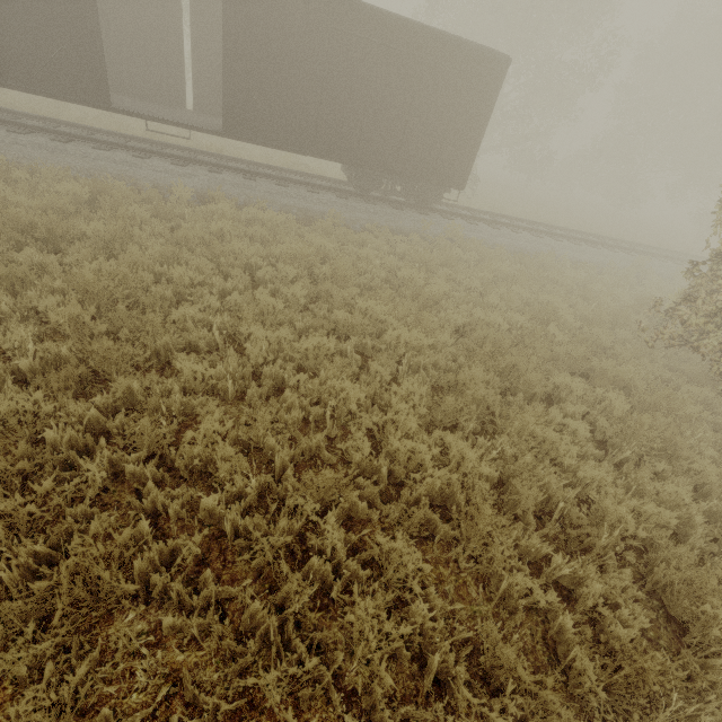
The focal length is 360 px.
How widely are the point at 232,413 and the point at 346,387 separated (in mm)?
1487

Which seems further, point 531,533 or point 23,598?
point 531,533

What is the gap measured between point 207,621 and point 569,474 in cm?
434

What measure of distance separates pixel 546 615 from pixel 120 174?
42.4 feet

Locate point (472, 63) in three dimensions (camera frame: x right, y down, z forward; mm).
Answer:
(3218, -8607, 10453)

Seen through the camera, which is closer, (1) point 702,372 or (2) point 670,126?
(1) point 702,372

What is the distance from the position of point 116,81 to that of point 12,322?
11.6 m

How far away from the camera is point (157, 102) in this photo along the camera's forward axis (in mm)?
12250

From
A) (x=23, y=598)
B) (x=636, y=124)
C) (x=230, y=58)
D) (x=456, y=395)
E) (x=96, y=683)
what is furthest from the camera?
(x=636, y=124)

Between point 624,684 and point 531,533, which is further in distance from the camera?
point 531,533

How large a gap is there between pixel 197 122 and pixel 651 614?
1420cm

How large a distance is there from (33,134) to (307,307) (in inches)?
402

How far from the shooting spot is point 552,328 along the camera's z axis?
7902 millimetres

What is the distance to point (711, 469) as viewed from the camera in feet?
16.8

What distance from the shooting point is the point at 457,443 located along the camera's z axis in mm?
4227

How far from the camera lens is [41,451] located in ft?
11.6

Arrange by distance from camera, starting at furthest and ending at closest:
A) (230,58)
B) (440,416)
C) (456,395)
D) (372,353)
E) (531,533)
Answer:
(230,58) → (372,353) → (456,395) → (440,416) → (531,533)

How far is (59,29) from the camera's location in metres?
8.54

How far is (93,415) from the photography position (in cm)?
380

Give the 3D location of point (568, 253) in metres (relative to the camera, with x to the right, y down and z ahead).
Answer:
(8.31, -4.33, 14.49)

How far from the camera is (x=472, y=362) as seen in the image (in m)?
6.44

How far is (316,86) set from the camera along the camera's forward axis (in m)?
10.1
